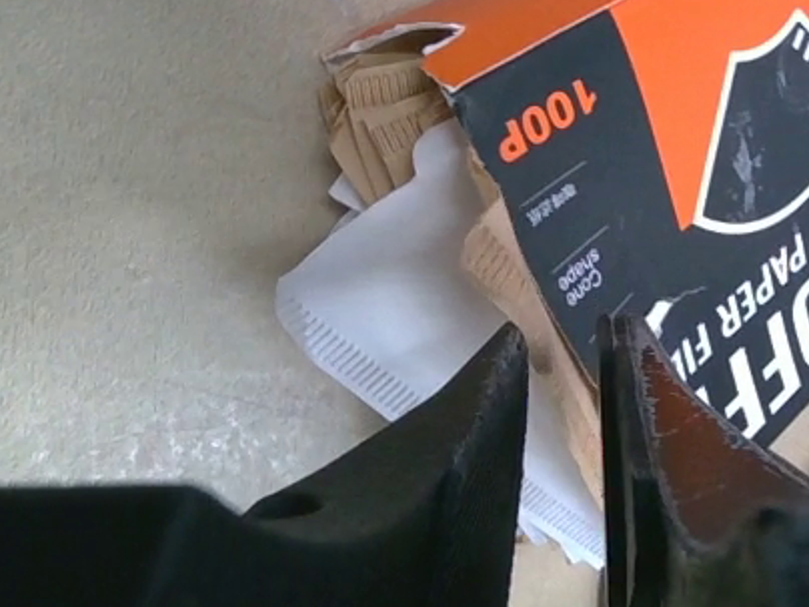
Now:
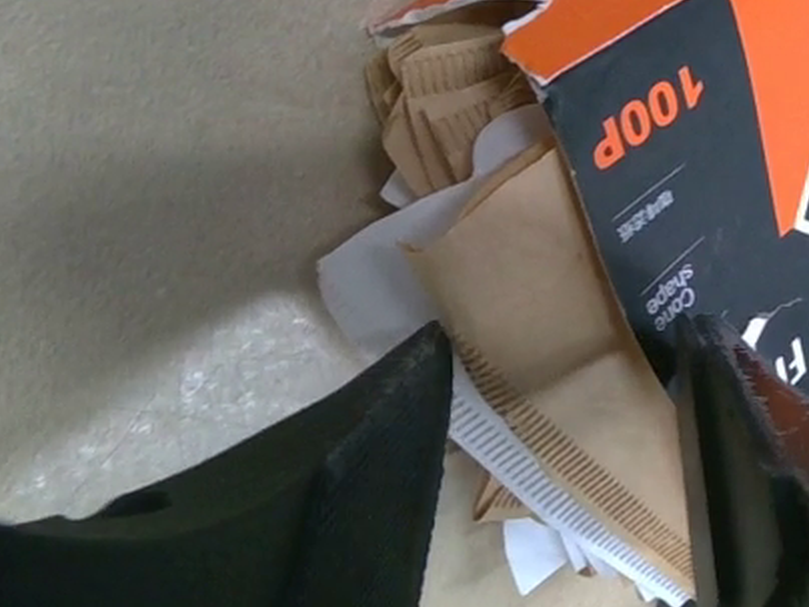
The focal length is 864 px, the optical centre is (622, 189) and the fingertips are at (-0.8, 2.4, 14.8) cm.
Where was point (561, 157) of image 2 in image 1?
[471, 152]
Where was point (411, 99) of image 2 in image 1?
[352, 110]
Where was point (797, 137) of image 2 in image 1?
[690, 142]
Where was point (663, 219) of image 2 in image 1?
[568, 208]
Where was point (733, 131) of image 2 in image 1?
[628, 135]
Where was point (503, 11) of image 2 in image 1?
[427, 39]
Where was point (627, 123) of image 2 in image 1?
[528, 124]
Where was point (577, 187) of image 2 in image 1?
[488, 178]
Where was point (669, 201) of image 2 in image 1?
[573, 193]
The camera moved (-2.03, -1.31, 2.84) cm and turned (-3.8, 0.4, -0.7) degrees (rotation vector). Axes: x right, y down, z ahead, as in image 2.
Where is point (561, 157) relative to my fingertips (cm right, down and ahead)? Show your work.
Match in image 1: (471, 152)
Lens distortion: small
Without the rotation = (471, 152) rotated by (3.8, -0.4, 0.7) degrees = (465, 92)
Parallax in x = 465 − 561 = -96 px
Pixels from centre = 465 − 622 = -157 px
Depth = (focal length × move right − pixels from centre × move ahead) ÷ parallax = (864 × (-2.03) − (-157) × 2.84) ÷ (-96) = (-1753.92 − (-445.88)) ÷ (-96) = -1308.04 ÷ (-96) = 13.6 cm
Right of the camera = (x − centre x) × depth ÷ focal length = (561 − 622) × 13.6 ÷ 864 = -1.0 cm
Down from the camera = (y − centre y) × depth ÷ focal length = (157 − 189) × 13.6 ÷ 864 = -0.5 cm
Offset = (right, down, depth) − fingertips = (-1.0, -0.5, 13.6) − (-0.8, 2.4, 14.8) = (-0.2, -2.9, -1.2) cm
If I closed now, would that point be between the fingertips? no
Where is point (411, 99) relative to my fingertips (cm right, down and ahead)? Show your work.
Match in image 1: (352, 110)
Lens distortion: small
Without the rotation = (352, 110) rotated by (3.8, -0.4, 0.7) degrees = (344, 48)
Parallax in x = 344 − 411 = -67 px
Pixels from centre = 344 − 622 = -278 px
Depth = (focal length × move right − pixels from centre × move ahead) ÷ parallax = (864 × (-2.03) − (-278) × 2.84) ÷ (-67) = (-1753.92 − (-789.52)) ÷ (-67) = -964.4 ÷ (-67) = 14.4 cm
Right of the camera = (x − centre x) × depth ÷ focal length = (411 − 622) × 14.4 ÷ 864 = -3.5 cm
Down from the camera = (y − centre y) × depth ÷ focal length = (99 − 189) × 14.4 ÷ 864 = -1.5 cm
Offset = (right, down, depth) − fingertips = (-3.5, -1.5, 14.4) − (-0.8, 2.4, 14.8) = (-2.7, -3.9, -0.4) cm
If I closed now, would that point be between the fingertips? no
